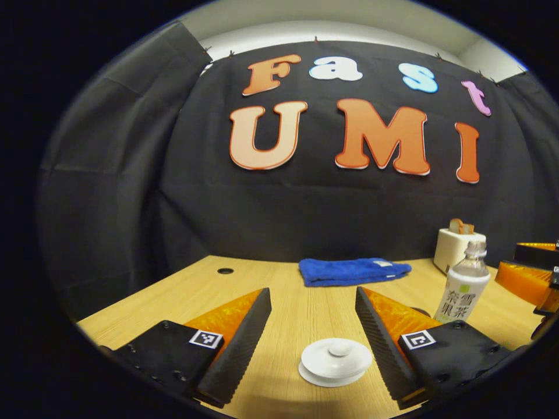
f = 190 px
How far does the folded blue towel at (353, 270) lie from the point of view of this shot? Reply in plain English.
The folded blue towel at (353, 270) sits about 53.1cm away.

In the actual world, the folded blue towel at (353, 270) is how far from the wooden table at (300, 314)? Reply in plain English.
Best guess: 26.5cm.

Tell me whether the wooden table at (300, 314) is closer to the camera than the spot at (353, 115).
Yes

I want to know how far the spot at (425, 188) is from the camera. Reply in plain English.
Looks like 54.6cm.

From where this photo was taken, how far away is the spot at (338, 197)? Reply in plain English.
Its depth is about 64.7cm.

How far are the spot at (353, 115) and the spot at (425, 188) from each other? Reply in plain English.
42.7cm

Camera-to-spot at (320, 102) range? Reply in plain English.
Around 62.8cm.

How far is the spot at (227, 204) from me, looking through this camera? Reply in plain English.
Close to 75.0cm.

